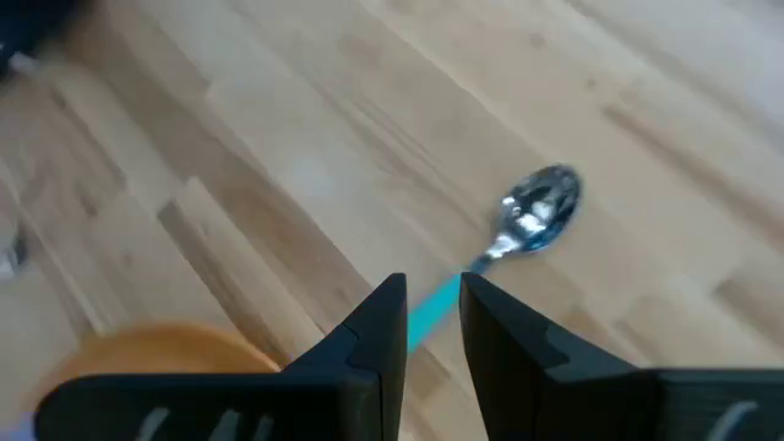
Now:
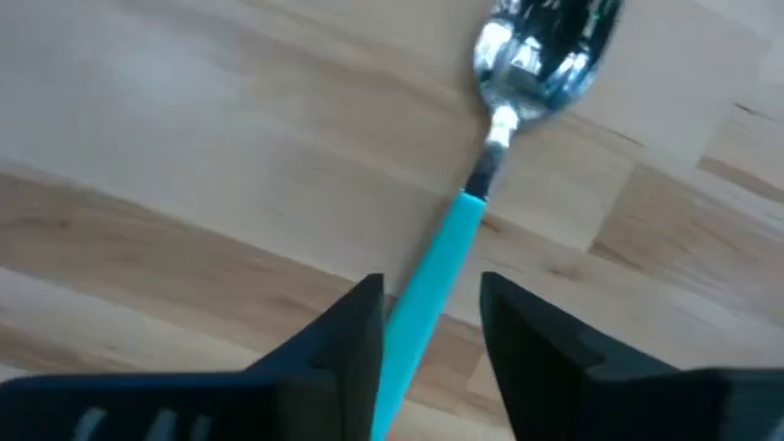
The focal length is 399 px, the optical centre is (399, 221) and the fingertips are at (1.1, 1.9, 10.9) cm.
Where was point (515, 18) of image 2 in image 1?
[520, 198]
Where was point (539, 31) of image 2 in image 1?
[537, 209]
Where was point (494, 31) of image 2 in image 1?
[509, 201]
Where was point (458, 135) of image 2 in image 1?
[475, 243]
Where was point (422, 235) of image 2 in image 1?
[431, 288]
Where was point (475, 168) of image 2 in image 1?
[475, 262]
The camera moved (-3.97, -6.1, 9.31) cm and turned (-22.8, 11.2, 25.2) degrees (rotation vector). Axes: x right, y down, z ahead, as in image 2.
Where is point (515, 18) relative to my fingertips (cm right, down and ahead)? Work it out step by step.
Match in image 1: (520, 198)
Lens distortion: small
Without the rotation = (520, 198) rotated by (22.8, -11.2, -25.2) degrees = (390, -5)
Parallax in x = 390 - 515 = -125 px
Pixels from centre = 390 - 399 = -9 px
Depth = (focal length · move right - pixels from centre · move ahead) / parallax = (399 · (-3.97) - (-9) · 9.31) / (-125) = (-1584.03 - (-83.79)) / (-125) = -1500.24 / (-125) = 12.0 cm
Right of the camera = (x - centre x) · depth / focal length = (515 - 399) · 12.0 / 399 = 3.5 cm
Down from the camera = (y - centre y) · depth / focal length = (18 - 221) · 12.0 / 399 = -6.1 cm
Offset = (right, down, depth) - fingertips = (3.5, -6.1, 12.0) - (1.1, 1.9, 10.9) = (2.4, -8.0, 1.1) cm
Would the fingertips close on that exact spot? no
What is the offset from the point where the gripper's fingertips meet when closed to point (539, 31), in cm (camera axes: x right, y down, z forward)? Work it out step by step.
Match in image 1: (537, 209)
Lens distortion: small
Without the rotation = (537, 209) rotated by (22.8, -11.2, -25.2) degrees = (411, 1)
Parallax in x = 411 - 539 = -128 px
Pixels from centre = 411 - 399 = 12 px
Depth = (focal length · move right - pixels from centre · move ahead) / parallax = (399 · (-3.97) - 12 · 9.31) / (-128) = (-1584.03 - 111.72) / (-128) = -1695.75 / (-128) = 13.2 cm
Right of the camera = (x - centre x) · depth / focal length = (539 - 399) · 13.2 / 399 = 4.6 cm
Down from the camera = (y - centre y) · depth / focal length = (31 - 221) · 13.2 / 399 = -6.3 cm
Offset = (right, down, depth) - fingertips = (4.6, -6.3, 13.2) - (1.1, 1.9, 10.9) = (3.5, -8.2, 2.3) cm
Would the fingertips close on that exact spot? no
